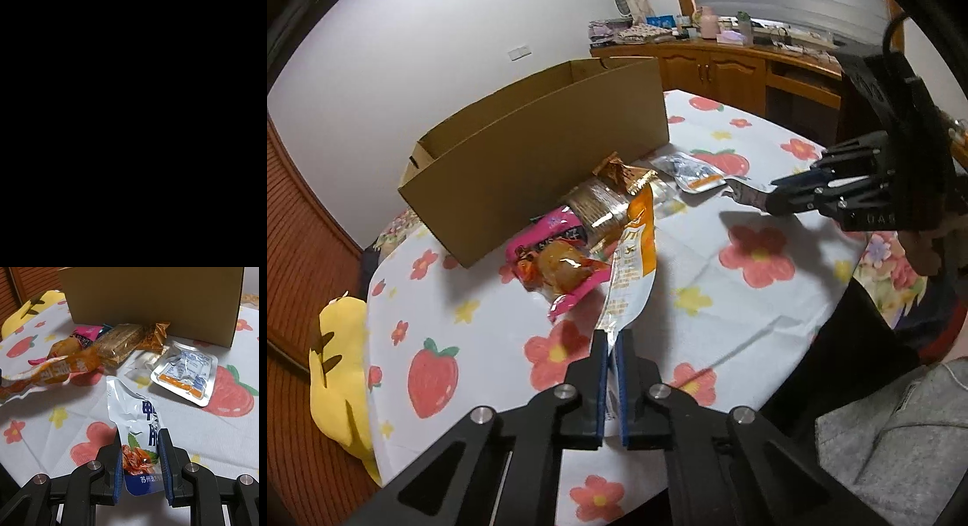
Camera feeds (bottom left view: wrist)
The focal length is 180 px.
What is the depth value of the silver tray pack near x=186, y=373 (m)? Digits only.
0.191
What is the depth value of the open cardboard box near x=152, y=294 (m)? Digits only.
0.229
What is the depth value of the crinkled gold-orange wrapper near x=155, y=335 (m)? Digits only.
0.225
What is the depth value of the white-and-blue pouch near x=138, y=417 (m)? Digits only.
0.118
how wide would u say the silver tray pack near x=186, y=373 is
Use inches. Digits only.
2.5
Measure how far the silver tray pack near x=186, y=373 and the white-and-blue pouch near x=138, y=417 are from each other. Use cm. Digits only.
9.5
